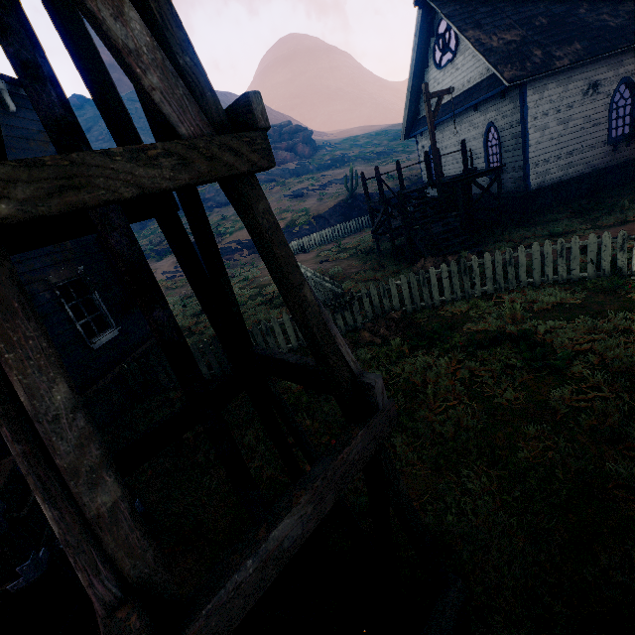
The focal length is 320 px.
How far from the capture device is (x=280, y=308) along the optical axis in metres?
11.3

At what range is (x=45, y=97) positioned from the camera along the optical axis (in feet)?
3.89

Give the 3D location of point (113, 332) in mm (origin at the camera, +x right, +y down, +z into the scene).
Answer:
(-4867, 367, 7578)

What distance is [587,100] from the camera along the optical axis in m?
12.2

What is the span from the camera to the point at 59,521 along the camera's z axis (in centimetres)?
92

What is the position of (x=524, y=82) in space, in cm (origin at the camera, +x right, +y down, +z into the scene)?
(766, -868, 1175)

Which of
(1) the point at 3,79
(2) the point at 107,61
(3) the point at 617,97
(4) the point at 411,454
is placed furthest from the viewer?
(2) the point at 107,61

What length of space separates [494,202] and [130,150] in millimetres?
18010

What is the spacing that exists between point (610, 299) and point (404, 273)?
213 inches

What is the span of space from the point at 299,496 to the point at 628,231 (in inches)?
465

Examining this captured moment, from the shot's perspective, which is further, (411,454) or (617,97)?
(617,97)

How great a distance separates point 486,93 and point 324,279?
1109 cm

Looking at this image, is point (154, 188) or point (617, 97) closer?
point (154, 188)

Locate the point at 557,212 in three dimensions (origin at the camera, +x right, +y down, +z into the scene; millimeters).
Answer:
(9504, -4152, 12594)

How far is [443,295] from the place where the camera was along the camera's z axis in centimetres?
861

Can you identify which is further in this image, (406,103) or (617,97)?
(617,97)

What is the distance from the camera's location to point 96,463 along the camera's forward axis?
0.94 meters

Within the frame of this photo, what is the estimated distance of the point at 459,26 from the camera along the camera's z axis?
12984mm

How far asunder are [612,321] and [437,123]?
1715cm

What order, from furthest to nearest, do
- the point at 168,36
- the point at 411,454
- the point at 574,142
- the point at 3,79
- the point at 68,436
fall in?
the point at 574,142, the point at 3,79, the point at 411,454, the point at 168,36, the point at 68,436

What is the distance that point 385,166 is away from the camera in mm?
37594

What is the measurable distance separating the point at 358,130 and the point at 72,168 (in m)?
88.7

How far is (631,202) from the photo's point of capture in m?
11.0
